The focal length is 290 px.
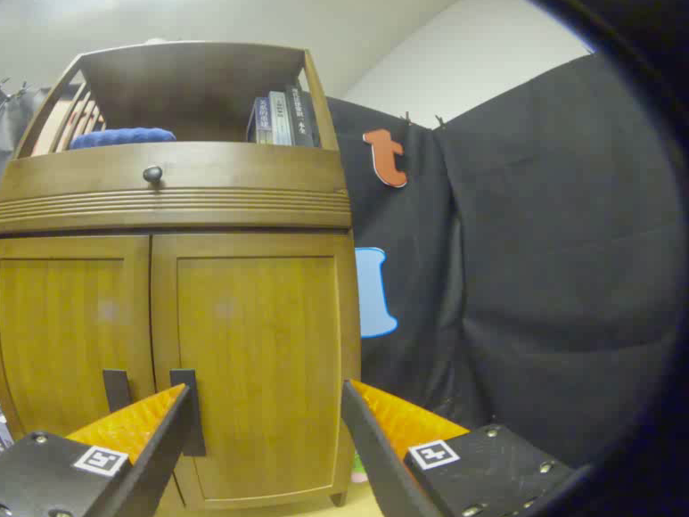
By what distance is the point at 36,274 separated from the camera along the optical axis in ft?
0.655

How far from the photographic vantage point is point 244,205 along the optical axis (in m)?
0.354

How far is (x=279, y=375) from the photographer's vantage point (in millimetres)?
329

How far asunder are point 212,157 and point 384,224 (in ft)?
2.322

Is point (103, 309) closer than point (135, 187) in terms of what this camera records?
Yes

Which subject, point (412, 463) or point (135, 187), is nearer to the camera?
point (412, 463)

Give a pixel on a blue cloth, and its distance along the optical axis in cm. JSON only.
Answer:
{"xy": [124, 135], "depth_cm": 30.8}

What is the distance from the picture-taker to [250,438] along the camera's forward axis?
0.970 ft

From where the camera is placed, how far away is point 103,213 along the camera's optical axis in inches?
10.21

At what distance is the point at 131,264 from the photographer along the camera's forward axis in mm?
272

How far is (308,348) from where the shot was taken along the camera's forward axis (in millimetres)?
353

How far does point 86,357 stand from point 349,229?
41.7cm

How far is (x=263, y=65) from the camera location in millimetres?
580

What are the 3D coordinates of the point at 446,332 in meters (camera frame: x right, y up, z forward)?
(0.396, -0.298, 0.999)

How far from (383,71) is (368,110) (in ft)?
3.848

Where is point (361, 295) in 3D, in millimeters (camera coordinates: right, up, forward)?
(54, -126, 866)

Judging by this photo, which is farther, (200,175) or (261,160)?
(261,160)

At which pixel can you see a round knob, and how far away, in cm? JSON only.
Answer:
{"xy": [152, 173], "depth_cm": 28.5}

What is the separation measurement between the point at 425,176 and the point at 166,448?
1.248 metres
